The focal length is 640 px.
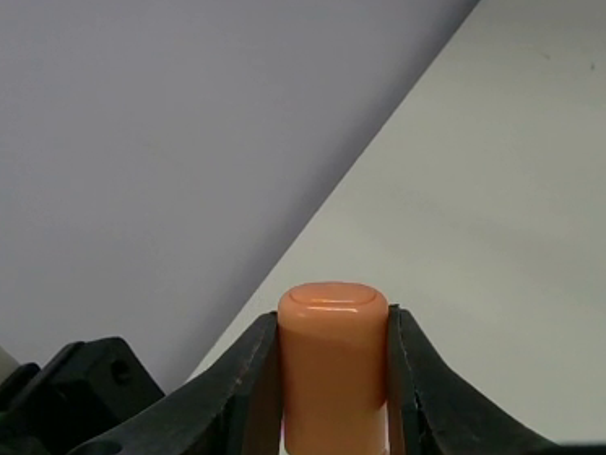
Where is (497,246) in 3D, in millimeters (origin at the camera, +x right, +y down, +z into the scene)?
(159, 15, 512)

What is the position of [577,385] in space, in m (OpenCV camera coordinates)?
(0.182, 0.105, 0.409)

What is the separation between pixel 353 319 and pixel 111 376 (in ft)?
0.280

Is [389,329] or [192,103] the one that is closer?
[389,329]

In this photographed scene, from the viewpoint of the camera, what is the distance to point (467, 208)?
1.819 feet

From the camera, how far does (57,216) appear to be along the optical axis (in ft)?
1.816

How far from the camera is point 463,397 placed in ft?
0.302

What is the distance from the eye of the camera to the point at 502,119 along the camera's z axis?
1.938 feet

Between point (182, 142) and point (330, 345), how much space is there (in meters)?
0.482

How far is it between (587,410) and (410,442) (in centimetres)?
37.2

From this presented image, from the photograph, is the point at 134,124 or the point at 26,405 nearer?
the point at 26,405

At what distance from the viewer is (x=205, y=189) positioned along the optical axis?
0.621m

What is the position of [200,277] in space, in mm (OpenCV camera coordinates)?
(-101, 50, 650)

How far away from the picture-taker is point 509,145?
56.8 centimetres

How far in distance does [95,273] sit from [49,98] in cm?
15.8

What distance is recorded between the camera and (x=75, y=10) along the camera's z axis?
1.673 ft

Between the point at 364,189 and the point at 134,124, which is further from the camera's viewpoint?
the point at 364,189

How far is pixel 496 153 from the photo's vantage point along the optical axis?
1.876ft

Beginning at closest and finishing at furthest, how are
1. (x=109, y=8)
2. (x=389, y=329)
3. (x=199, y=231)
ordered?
(x=389, y=329) → (x=109, y=8) → (x=199, y=231)

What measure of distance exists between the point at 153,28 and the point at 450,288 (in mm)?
325

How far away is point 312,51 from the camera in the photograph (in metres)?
0.636

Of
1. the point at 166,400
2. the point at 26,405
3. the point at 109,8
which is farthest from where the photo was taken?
the point at 109,8

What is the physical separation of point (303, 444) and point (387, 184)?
0.504m
